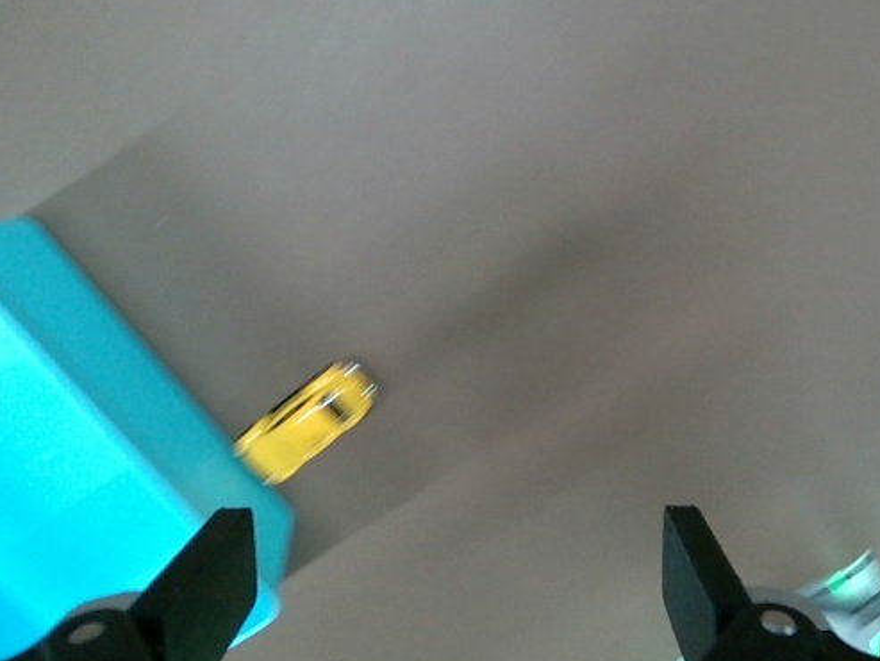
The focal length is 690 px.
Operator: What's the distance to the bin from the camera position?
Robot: ~41.4 cm
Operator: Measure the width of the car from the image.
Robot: ~4.7 cm
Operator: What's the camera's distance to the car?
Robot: ~51.2 cm
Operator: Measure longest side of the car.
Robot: ~11.6 cm
